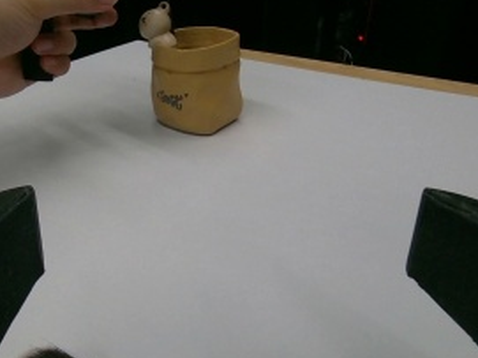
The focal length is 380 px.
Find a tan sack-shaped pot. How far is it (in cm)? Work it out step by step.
Location: (196, 96)
Edges: (152, 81), (239, 81)
Span in pixels = 239 - 152 = 87 px
Physical span: about 7.6 cm
Distance = focal length * physical span / span in pixels = 380 * 7.6 / 87 = 33.2 cm
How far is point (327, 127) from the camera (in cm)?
33.4
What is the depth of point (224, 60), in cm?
31.2
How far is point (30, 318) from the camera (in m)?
0.192
